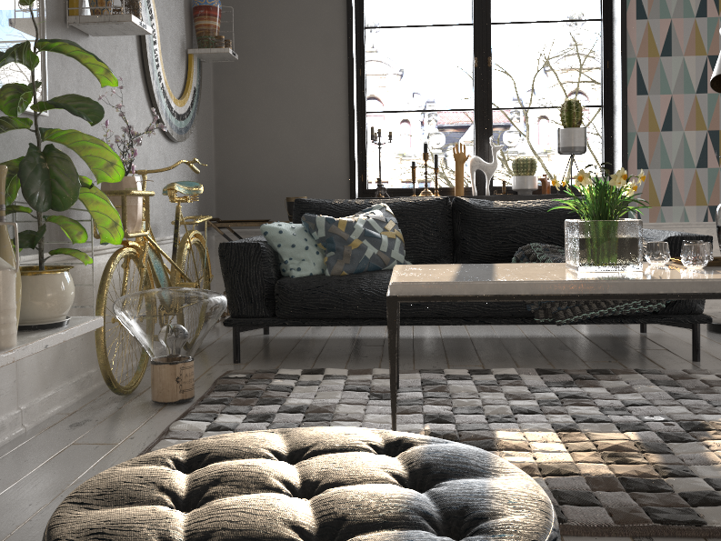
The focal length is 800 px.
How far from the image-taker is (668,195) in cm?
531

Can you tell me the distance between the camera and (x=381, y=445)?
142 centimetres

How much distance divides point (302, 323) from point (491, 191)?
7.46ft

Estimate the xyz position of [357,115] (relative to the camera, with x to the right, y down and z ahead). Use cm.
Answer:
(-2, -109, 558)

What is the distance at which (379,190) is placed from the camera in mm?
5483

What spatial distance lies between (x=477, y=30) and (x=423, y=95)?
30.9 meters

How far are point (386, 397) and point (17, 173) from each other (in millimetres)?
1550

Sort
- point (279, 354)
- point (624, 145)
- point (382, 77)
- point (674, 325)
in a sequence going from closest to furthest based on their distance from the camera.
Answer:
point (674, 325) < point (279, 354) < point (624, 145) < point (382, 77)

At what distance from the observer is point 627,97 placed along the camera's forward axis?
5271 mm

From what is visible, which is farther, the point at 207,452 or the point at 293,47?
the point at 293,47

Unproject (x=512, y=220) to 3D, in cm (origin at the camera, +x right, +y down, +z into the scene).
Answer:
(80, -27, 425)

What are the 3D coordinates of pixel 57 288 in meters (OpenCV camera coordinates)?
(-0.91, 0.05, 2.41)

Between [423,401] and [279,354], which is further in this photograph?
[279,354]

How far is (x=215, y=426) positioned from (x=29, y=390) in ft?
2.27

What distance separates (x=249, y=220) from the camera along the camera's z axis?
200 inches

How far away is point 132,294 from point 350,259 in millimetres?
1235

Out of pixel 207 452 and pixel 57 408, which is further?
pixel 57 408

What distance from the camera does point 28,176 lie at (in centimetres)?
229

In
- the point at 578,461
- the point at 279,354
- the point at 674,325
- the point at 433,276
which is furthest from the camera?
the point at 279,354

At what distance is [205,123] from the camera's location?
17.3 ft

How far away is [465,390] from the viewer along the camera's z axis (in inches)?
125

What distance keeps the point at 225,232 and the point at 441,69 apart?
31.7 meters

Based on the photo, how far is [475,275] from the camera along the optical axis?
8.74 feet
